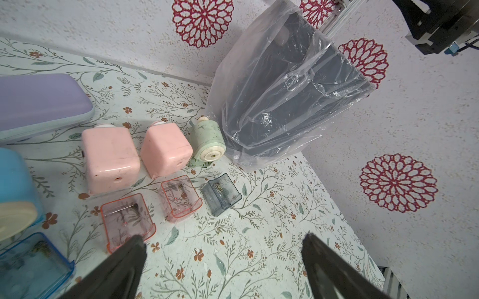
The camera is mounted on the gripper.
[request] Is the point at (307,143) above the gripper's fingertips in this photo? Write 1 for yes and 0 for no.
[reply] 1.
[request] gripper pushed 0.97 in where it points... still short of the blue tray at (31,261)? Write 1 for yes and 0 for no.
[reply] 1
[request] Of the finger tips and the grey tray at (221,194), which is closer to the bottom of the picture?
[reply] The finger tips.
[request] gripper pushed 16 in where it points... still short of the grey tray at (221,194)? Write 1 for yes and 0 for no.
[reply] 0
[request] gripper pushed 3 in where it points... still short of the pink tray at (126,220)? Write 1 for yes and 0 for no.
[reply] 1
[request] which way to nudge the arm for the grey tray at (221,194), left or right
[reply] Left.
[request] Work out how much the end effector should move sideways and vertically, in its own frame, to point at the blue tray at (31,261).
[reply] Left: 8.0 in, down: 3.5 in.
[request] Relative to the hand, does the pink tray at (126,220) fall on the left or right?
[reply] Left.
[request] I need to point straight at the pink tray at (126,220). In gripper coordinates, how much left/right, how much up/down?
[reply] Left: 5.5 in, down: 4.0 in.
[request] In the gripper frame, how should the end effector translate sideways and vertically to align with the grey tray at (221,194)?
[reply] Left: 0.5 in, down: 5.5 in.
